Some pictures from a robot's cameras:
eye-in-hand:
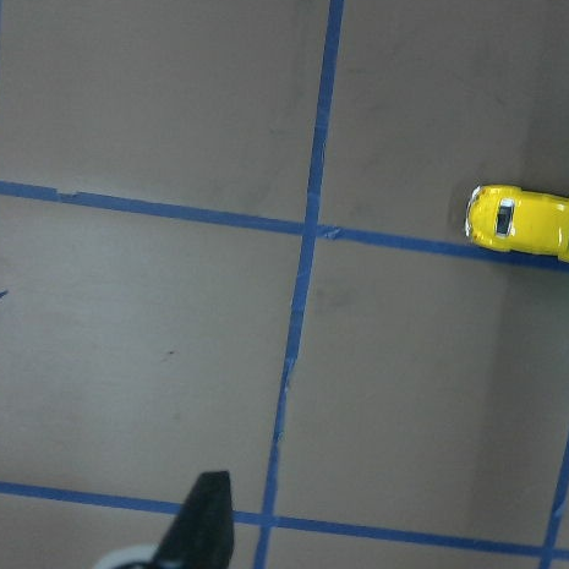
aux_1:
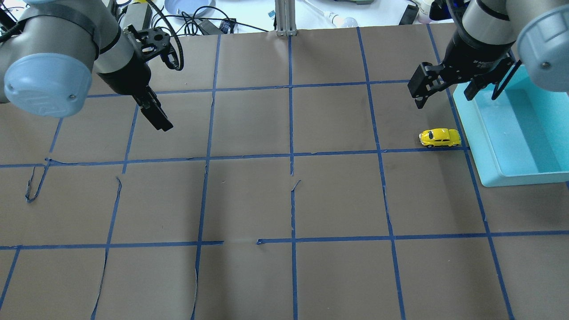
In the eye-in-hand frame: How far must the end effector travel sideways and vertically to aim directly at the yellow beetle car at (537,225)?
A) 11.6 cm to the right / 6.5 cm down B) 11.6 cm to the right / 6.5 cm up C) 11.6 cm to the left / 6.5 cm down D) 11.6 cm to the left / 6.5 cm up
B) 11.6 cm to the right / 6.5 cm up

